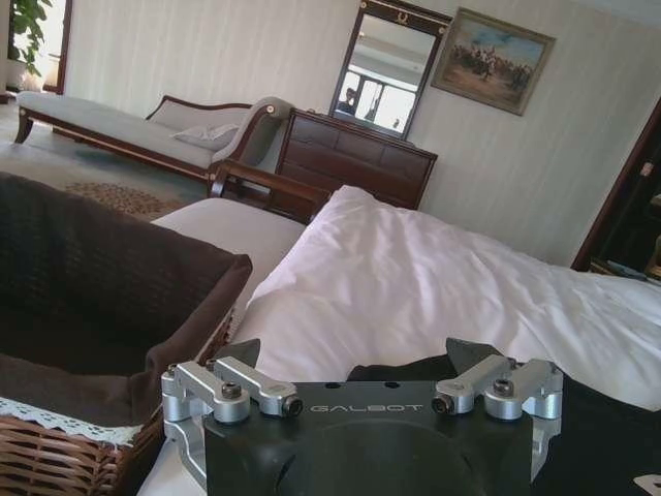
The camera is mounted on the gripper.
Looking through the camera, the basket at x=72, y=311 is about 60.9 centimetres away.
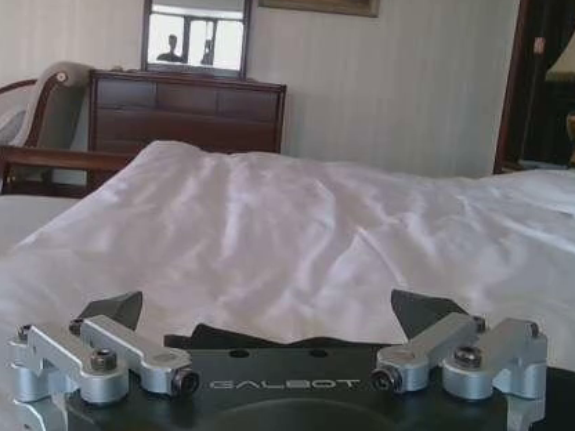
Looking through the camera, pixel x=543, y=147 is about 373.5 centimetres away.
